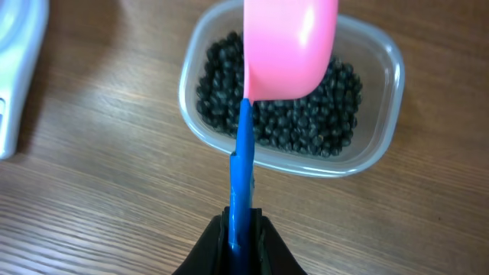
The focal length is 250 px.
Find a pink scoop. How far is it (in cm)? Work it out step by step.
Pixel: (289, 25)
Opposite edges: (244, 51), (331, 51)
Size in pixels = 331 - 244 = 87 px
Real size ≈ 3.8 cm
Distance = focal length * real size / size in pixels = 250 * 3.8 / 87 = 10.9 cm
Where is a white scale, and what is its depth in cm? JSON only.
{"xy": [23, 12], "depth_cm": 23.4}
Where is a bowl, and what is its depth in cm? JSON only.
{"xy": [365, 48], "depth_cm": 19.6}
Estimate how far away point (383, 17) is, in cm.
25.4
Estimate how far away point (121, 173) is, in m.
0.254
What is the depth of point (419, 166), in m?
0.247
